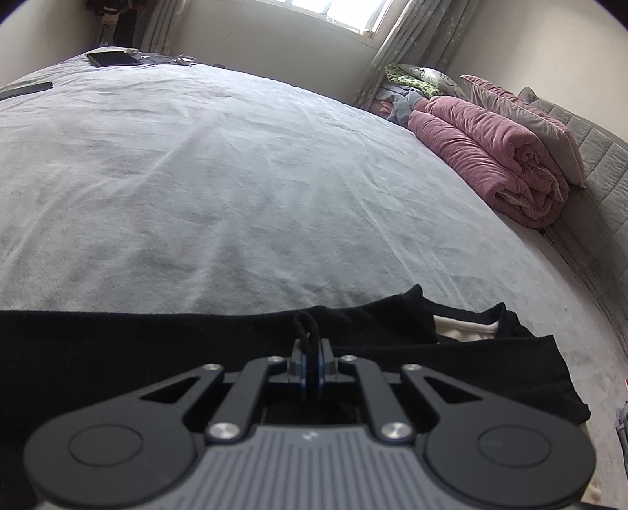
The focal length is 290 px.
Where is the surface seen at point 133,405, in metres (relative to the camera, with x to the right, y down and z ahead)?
(-0.045, 0.033, 0.060)

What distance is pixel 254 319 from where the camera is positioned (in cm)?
17.5

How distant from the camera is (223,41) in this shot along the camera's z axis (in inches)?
60.55

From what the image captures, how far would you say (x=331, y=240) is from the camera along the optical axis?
0.921 feet

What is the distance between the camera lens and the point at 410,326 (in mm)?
222

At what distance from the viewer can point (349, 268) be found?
0.261 m

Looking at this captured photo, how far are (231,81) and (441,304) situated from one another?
90.4cm

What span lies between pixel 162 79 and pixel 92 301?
2.398 feet

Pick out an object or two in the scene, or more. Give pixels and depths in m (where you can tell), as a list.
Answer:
- grey bed (235,176): 0.303 m
- black garment (156,353): 0.135 m
- grey padded headboard (600,165)
- rolled pink quilt (490,156): 0.801 m
- dark tablet (112,59)

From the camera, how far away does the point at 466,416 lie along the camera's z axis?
0.192 feet

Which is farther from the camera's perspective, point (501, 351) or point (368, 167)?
point (368, 167)

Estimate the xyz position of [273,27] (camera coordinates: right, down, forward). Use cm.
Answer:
(-25.6, -179.1, 153.7)

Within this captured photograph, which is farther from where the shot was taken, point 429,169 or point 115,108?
point 429,169

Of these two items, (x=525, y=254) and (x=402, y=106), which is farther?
(x=402, y=106)

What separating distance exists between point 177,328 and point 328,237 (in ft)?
0.578

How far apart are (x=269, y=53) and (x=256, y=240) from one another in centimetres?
215.8

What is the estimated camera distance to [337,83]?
188.6 cm

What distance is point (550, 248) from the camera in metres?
0.827
